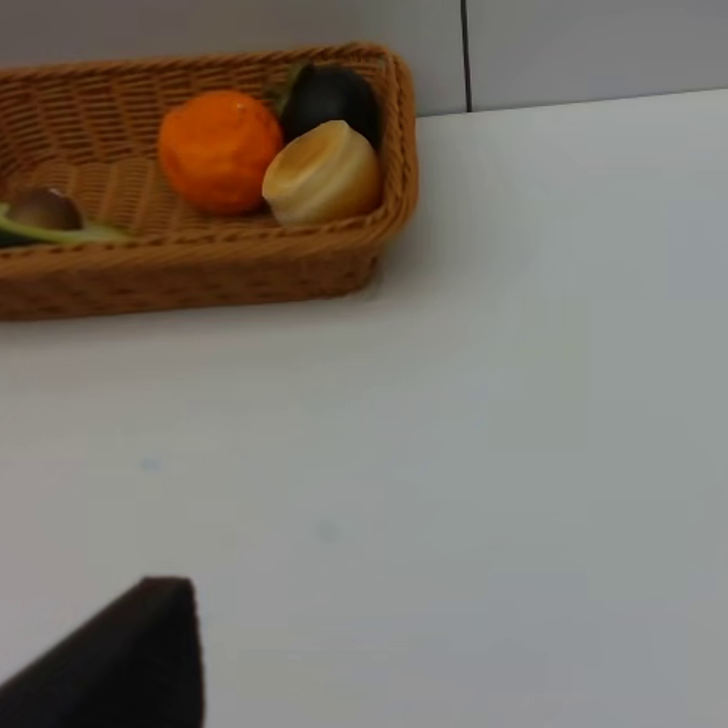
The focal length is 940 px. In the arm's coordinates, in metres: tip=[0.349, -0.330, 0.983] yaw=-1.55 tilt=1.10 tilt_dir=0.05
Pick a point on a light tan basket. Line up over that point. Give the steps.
Light tan basket: pixel (192, 266)
Going straight down, the gripper lands: below the picture
Error right in the picture ≈ -0.165 m
Error up in the picture ≈ 0.304 m
Picture right, in the arm's axes = (cos(yaw), sin(yaw)) = (cos(-1.55), sin(-1.55)) = (0.021, -1.000)
Picture up, in the arm's axes = (-sin(yaw), cos(yaw)) = (1.000, 0.021)
Move = error right × picture right + error up × picture up = -0.165 × (0.021, -1.000) + 0.304 × (1.000, 0.021) = (0.301, 0.171) m
Target = tip + move = (0.349, -0.330) + (0.301, 0.171) = (0.650, -0.159) m
Length of the move = √(0.301² + 0.171²) = 0.346 m
Lined up before moving (within 0.02 m)? 0.346 ≥ 0.02, so no
